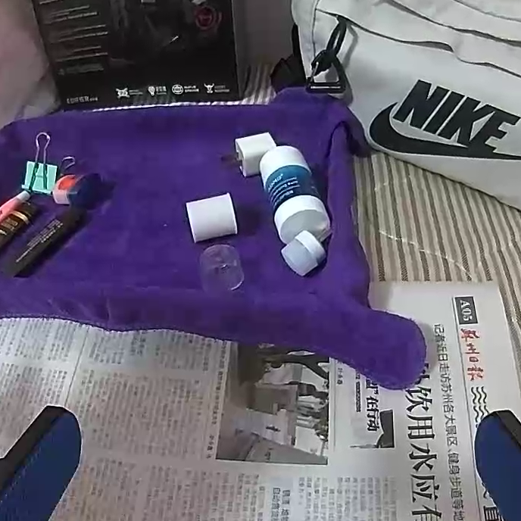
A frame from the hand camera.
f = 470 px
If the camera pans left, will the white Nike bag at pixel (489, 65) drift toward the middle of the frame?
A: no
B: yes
A: no

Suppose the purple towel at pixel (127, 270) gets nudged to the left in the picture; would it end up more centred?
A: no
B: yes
A: no

